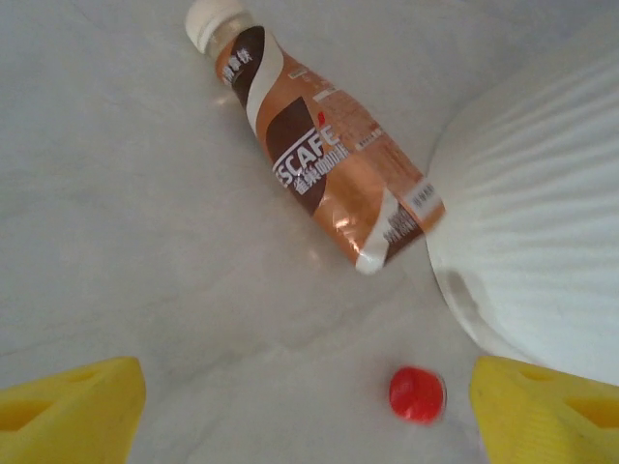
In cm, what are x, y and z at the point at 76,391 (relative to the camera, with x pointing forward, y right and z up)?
(7.1, -4.3, -3.0)

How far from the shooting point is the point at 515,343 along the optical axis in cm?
22.4

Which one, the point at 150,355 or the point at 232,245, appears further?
the point at 232,245

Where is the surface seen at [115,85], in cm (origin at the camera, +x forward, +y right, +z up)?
(19.5, -9.8, 7.7)

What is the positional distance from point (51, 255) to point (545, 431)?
197 millimetres

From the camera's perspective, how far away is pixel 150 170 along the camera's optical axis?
0.197 metres

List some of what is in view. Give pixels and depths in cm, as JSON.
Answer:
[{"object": "bin", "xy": [542, 213], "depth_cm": 17.4}, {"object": "loose red cap", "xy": [418, 393], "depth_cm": 20.7}, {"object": "brown-labelled plastic bottle", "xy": [325, 164], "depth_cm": 17.8}]

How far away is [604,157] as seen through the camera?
148mm

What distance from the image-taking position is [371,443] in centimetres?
22.6

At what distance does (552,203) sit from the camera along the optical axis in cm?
16.9

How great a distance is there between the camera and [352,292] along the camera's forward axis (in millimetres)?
233

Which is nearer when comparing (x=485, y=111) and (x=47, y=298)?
(x=47, y=298)

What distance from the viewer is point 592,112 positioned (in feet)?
0.510

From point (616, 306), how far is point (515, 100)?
117mm

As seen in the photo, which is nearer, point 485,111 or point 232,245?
point 232,245

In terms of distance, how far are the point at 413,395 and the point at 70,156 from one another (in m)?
0.217

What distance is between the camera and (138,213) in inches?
7.59

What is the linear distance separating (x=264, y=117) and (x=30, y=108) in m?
0.112
